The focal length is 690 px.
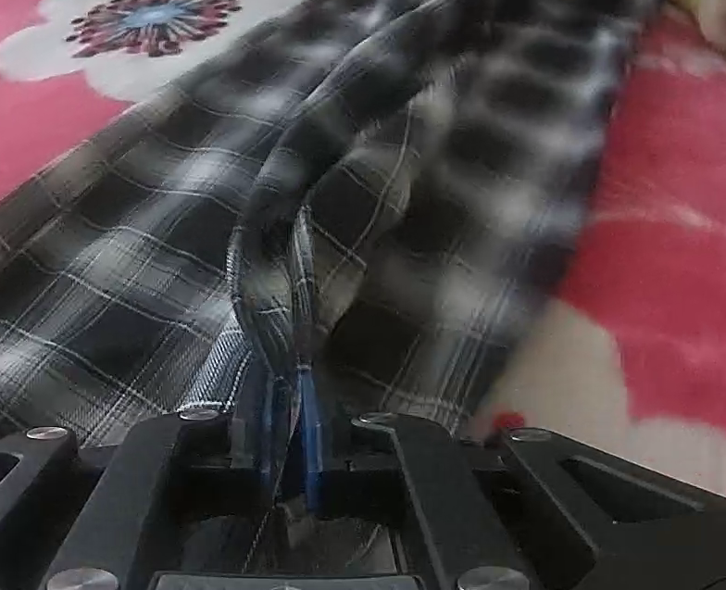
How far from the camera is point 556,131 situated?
0.323m

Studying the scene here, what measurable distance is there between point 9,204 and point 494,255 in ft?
0.660

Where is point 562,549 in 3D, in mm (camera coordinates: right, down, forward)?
(24, 31, 77)

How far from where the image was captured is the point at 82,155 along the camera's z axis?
294mm

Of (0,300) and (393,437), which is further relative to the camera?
(0,300)

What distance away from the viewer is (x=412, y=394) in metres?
0.217

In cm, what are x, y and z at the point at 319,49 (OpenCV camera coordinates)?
(-2.3, -13.9, 37.7)

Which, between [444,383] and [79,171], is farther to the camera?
[79,171]

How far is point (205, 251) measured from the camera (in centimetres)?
25.9

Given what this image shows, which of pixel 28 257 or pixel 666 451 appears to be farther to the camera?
pixel 28 257

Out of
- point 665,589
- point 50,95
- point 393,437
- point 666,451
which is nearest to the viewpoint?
point 665,589

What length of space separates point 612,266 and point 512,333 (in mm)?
62

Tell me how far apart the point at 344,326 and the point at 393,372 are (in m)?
0.024

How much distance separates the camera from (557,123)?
0.329 m

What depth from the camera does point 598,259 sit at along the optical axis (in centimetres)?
26.9

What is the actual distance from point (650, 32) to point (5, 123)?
42.6cm

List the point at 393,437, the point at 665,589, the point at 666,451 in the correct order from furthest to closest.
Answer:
the point at 666,451
the point at 393,437
the point at 665,589

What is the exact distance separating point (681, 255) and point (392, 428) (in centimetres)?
21.4

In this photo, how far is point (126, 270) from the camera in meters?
0.253

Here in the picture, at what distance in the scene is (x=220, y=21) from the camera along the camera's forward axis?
0.430 metres

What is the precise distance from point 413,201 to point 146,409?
0.436 ft

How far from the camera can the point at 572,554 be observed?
0.244 feet

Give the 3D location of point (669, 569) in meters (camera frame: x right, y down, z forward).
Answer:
(0.034, 0.030, 0.066)
